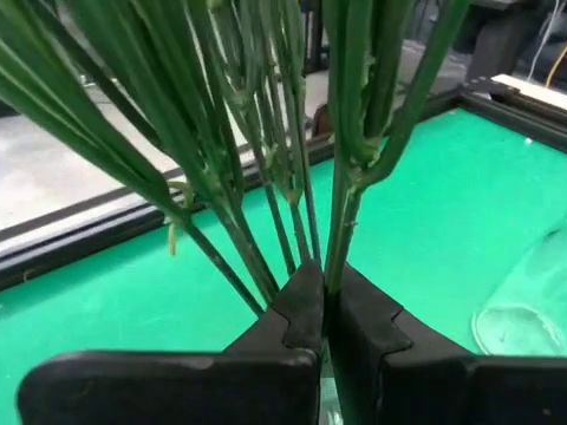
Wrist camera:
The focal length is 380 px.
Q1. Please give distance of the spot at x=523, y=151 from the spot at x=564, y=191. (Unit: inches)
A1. approx. 2.9 inches

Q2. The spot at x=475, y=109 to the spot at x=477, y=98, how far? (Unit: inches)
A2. approx. 0.7 inches

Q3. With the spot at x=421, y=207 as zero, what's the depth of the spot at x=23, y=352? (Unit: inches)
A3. approx. -4.5 inches

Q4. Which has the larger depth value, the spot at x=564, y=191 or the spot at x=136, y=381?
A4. the spot at x=564, y=191

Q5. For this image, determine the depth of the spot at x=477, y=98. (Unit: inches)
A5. approx. 19.9 inches

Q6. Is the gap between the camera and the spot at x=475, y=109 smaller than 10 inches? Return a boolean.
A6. false

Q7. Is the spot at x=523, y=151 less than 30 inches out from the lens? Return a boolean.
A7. true

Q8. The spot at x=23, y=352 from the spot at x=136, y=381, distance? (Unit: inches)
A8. approx. 10.0 inches

